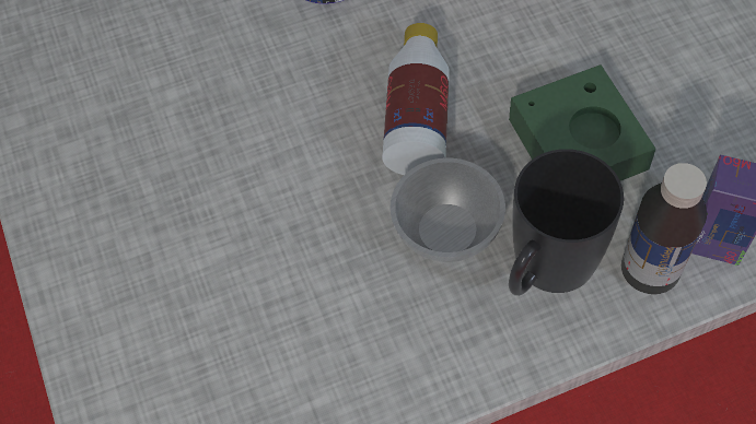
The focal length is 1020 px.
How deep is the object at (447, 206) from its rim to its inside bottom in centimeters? 4 centimeters
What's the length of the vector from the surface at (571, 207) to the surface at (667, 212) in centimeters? 12 centimeters
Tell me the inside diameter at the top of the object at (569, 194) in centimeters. 8 centimeters
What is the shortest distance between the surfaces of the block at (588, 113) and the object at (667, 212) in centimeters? 6 centimeters
